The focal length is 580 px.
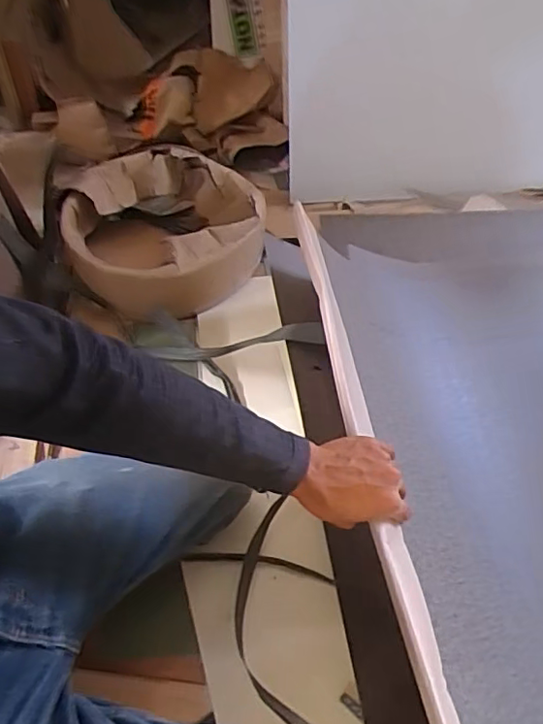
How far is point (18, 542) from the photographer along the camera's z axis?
21.09 inches

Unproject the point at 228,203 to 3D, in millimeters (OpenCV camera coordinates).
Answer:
(-78, -287, 1054)

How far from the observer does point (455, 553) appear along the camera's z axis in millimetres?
689

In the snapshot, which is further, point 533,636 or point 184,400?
point 533,636

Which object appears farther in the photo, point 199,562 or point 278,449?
point 199,562

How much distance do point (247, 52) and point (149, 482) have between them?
1082 millimetres

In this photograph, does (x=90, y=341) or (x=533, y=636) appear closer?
(x=90, y=341)

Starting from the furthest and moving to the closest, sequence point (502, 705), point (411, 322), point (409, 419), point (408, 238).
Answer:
point (408, 238) > point (411, 322) > point (409, 419) > point (502, 705)

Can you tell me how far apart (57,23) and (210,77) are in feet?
1.389

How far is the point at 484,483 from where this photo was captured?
2.575ft

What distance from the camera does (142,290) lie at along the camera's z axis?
90.8 centimetres

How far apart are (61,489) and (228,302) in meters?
0.473

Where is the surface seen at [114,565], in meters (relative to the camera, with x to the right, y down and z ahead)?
(-0.155, 0.200, 0.574)

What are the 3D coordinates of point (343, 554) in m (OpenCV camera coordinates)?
(0.081, 0.216, 0.652)

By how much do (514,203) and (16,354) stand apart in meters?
1.093

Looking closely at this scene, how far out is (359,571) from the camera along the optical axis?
64.4 cm

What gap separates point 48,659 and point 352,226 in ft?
2.741

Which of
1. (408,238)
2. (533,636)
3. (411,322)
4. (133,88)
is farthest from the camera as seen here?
(133,88)

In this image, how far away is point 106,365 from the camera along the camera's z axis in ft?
1.461

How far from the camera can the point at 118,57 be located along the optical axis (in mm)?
1405

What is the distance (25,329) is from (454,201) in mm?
968

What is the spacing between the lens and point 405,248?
1.047 metres

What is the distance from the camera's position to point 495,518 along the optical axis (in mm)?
761
